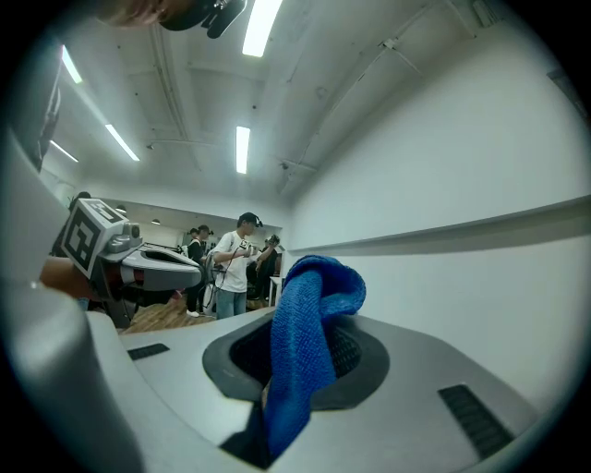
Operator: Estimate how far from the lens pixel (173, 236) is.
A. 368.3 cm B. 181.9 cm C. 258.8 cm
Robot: A
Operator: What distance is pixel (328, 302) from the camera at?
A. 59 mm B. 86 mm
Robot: B
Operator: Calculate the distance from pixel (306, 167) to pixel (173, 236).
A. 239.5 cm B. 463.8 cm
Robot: B
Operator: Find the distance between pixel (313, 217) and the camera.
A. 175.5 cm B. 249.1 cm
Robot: B
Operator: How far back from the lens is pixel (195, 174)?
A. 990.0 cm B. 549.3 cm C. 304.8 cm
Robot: C
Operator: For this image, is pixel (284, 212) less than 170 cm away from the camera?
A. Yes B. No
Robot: B
